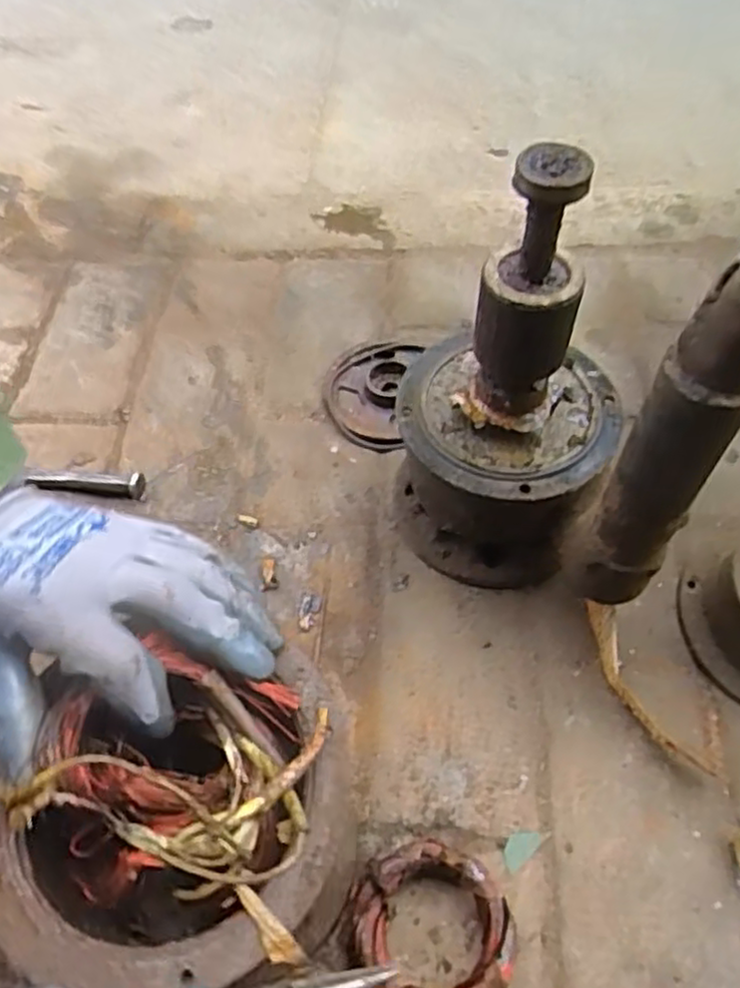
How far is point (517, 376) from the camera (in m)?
0.428
